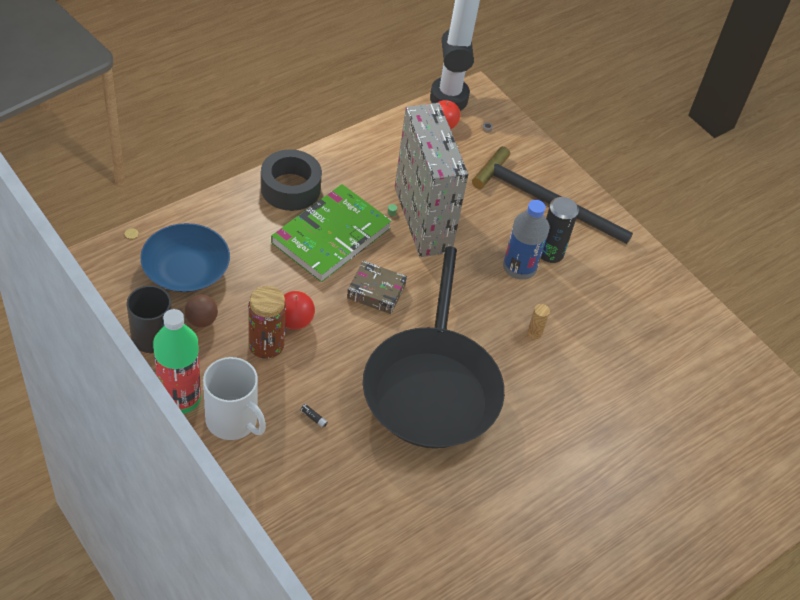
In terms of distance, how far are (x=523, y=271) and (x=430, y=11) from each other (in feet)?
6.64

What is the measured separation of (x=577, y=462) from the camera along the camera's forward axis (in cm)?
198.7

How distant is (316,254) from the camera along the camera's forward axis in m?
2.18

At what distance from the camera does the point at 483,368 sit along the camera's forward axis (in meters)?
2.06

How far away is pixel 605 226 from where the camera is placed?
229.1 centimetres

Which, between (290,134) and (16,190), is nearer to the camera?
(16,190)

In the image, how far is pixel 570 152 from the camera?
3.65 meters

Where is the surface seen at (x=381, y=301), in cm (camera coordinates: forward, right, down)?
(211.9, -3.3, 0.3)

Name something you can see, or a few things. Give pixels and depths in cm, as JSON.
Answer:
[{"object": "cylinder", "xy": [538, 321], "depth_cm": 209.6}, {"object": "bottle", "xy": [178, 361], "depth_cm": 185.0}]

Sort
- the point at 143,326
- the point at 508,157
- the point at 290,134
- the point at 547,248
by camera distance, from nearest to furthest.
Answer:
1. the point at 143,326
2. the point at 547,248
3. the point at 508,157
4. the point at 290,134

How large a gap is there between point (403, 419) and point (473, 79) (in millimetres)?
876

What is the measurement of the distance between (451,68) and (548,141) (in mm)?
253

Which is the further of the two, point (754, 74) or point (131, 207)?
point (754, 74)

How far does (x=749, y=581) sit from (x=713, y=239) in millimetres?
1751

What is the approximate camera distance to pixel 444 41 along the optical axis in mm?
2380

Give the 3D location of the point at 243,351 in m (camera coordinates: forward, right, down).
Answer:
(2.057, -0.269, 0.089)

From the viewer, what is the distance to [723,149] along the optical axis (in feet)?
12.23

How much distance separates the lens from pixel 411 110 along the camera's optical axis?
2.15 meters
